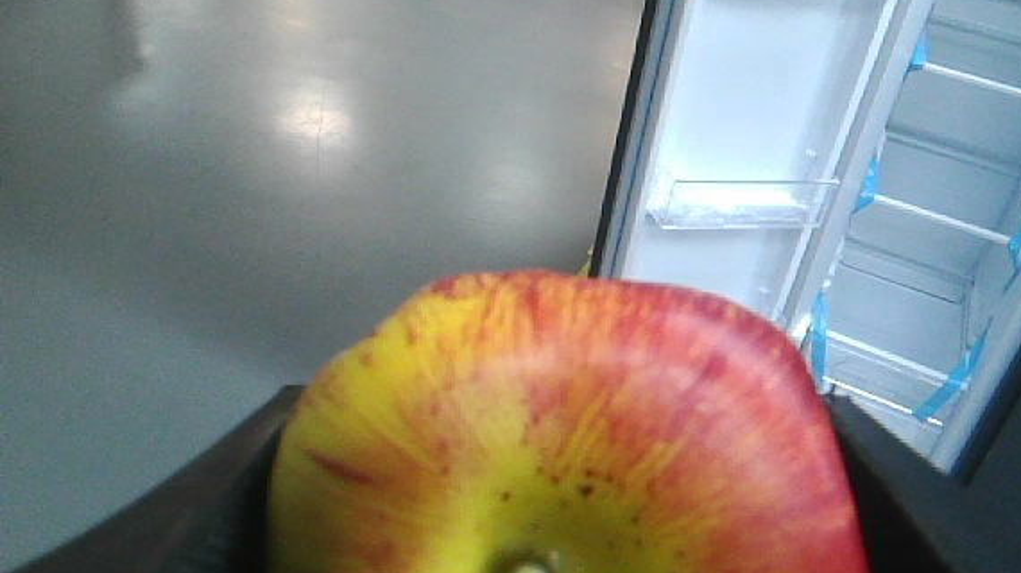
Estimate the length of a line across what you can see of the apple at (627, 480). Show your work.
Physical size ≈ 5.9 cm
Opposite edges: (273, 480), (846, 480)
Size in pixels = 846 − 273 = 573 px
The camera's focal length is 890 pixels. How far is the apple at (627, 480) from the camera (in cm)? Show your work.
Distance = focal length × physical size ÷ size in pixels = 890 × 5.9 ÷ 573 = 9.2 cm
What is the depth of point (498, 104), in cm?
313.7
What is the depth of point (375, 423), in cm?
8.9
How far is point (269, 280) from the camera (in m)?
2.130
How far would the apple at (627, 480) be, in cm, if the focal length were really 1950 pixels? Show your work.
Distance = focal length × physical size ÷ size in pixels = 1950 × 5.9 ÷ 573 = 20.1 cm
